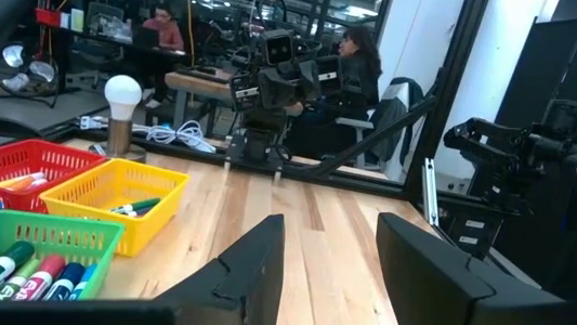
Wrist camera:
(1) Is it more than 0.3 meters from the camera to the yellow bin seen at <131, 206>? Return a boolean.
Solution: True
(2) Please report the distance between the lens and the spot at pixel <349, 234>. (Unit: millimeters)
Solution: About 569 millimeters
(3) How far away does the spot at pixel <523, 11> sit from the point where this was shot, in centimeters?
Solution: About 337.4 centimeters
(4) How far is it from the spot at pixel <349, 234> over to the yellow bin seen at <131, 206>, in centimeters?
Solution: About 32.8 centimeters
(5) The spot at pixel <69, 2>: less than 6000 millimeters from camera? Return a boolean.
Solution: True
